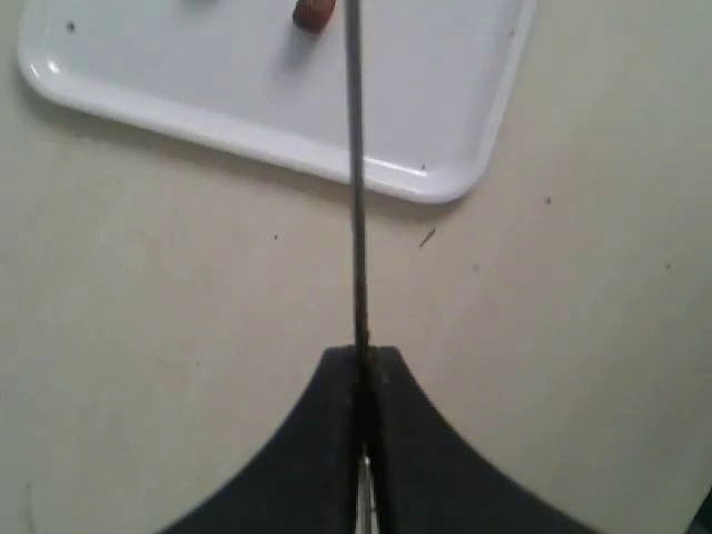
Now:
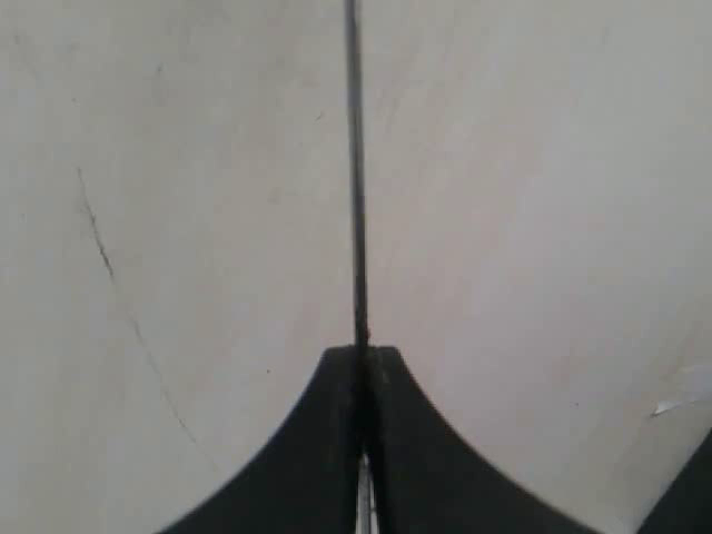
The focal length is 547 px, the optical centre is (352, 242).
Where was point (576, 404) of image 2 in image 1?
out of view
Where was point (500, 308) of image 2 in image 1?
out of view
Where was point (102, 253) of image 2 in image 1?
out of view
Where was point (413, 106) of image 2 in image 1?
hidden
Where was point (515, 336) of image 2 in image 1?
out of view
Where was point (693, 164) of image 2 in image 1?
hidden
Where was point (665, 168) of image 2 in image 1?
hidden
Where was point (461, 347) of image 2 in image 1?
out of view
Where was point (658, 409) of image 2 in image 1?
out of view
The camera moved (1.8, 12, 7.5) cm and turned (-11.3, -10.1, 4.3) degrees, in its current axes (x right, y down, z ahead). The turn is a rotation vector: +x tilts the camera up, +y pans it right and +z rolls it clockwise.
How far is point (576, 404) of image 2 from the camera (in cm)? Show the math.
In image 1: out of view, so can't triangulate
Depth by eye ≈ 29.6 cm
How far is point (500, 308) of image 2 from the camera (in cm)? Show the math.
In image 1: out of view, so can't triangulate
Depth by eye ≈ 28.5 cm
